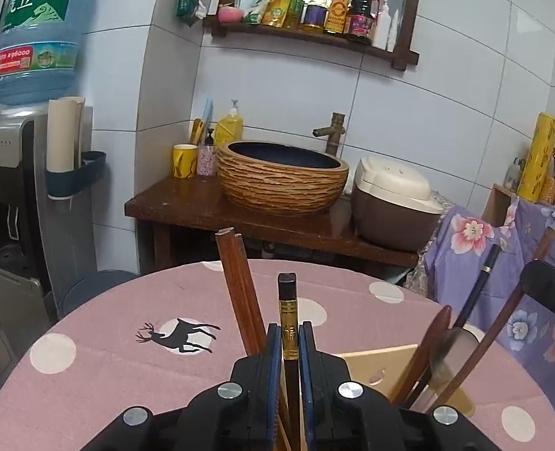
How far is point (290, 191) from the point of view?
74.6 centimetres

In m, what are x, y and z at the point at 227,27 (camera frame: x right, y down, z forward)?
(-0.179, -0.703, 0.906)

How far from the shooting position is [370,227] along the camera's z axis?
0.72m

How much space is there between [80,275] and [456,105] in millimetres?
1469

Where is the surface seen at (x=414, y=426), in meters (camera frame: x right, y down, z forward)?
(0.037, 0.054, 0.064)

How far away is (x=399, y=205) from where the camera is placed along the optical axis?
2.158 ft

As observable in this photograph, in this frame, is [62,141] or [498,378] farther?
[62,141]

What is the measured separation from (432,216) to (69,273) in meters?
1.01

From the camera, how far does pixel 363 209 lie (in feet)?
2.38

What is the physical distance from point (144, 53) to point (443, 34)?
40.82 inches

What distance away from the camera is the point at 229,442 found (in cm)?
6.2

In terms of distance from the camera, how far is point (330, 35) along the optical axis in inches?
34.34

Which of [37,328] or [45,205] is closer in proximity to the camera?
[45,205]

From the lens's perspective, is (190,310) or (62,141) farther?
(62,141)

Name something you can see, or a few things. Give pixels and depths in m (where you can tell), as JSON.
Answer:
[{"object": "wooden spoon", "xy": [429, 348], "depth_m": 0.187}, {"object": "round table", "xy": [90, 393], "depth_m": 0.255}, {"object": "basin", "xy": [285, 179], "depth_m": 0.727}, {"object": "water dispenser", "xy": [16, 199]}, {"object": "gold band", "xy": [288, 313]}]

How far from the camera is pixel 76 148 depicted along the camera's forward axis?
1.881 feet

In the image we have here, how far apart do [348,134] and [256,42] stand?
1.616 feet

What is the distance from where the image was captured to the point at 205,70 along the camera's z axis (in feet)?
3.37
